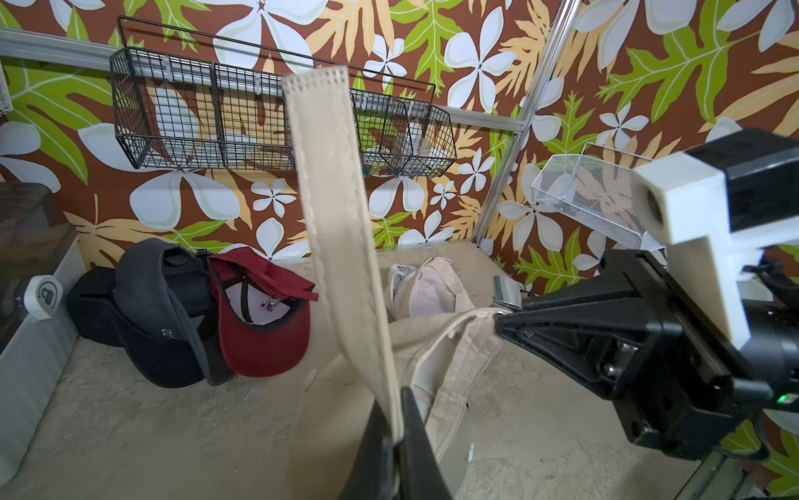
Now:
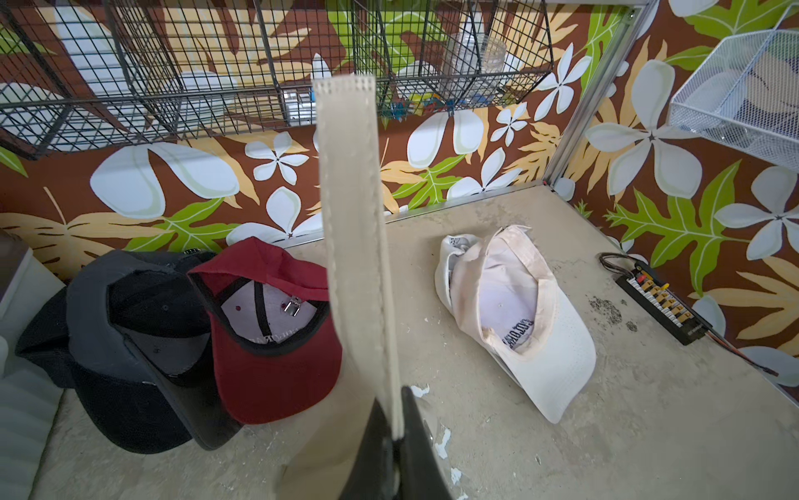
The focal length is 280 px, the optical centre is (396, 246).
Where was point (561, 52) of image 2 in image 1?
[473, 152]
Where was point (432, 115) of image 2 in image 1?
[387, 180]
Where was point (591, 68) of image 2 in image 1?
[496, 165]
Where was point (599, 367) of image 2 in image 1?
[498, 359]
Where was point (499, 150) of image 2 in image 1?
[437, 212]
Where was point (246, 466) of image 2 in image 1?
[227, 410]
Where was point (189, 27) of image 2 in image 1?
[236, 108]
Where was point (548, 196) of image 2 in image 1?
[475, 250]
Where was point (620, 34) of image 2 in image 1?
[510, 146]
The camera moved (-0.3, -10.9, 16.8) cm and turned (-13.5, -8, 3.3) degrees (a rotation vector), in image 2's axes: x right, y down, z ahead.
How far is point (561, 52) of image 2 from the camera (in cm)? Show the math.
Same point in image 1: (473, 152)
Lens distortion: small, but non-square pixels can throw off triangulation
Depth by eye: about 56.2 cm
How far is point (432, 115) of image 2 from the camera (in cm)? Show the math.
Same point in image 1: (387, 180)
Lens distortion: small, but non-square pixels can throw off triangulation
Depth by eye: about 54.3 cm
